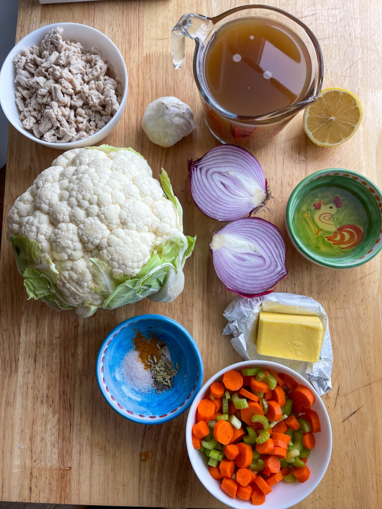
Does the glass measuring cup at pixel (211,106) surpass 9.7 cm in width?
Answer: Yes.
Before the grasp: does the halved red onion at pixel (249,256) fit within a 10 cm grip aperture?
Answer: Yes.
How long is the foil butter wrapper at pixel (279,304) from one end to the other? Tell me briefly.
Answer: About 12.6 cm, I think.
